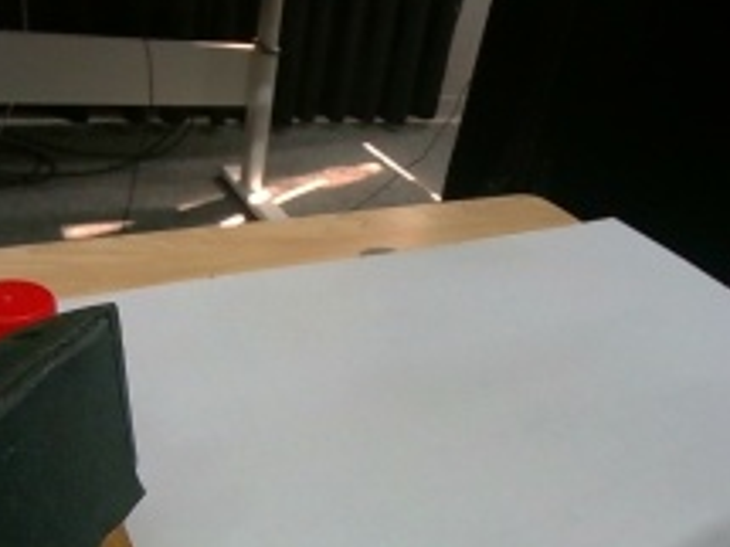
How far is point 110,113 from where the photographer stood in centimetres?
222.6

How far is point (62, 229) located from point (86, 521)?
1.72m

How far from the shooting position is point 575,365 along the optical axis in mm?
453

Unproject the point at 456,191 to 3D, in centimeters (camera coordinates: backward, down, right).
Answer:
(-170.4, -18.7, 21.5)

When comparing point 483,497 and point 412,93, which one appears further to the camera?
point 412,93

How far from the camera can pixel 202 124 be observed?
7.796 ft

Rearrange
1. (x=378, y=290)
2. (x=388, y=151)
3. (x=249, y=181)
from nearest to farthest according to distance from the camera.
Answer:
(x=378, y=290), (x=249, y=181), (x=388, y=151)

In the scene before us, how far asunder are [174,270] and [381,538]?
260 millimetres

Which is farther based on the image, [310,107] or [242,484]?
[310,107]

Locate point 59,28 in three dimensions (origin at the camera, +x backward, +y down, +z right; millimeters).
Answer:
(-1934, -611, -760)

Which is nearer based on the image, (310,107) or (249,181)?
(249,181)

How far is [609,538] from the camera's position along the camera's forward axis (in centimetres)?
33.0

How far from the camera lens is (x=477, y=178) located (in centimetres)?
167.5

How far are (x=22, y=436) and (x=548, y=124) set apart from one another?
159.6 cm

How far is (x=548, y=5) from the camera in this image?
145.9 centimetres

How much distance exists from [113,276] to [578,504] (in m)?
0.31

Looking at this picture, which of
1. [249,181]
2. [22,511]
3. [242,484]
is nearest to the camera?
[22,511]

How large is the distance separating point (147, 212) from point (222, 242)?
135.3 cm

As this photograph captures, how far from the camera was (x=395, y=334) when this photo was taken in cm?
44.6

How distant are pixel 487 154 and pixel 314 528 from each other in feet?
4.66

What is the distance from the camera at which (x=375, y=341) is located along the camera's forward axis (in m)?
0.43

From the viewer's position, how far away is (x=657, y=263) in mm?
612

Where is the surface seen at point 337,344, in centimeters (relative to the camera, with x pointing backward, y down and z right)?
(-42.6, 4.1, -1.5)
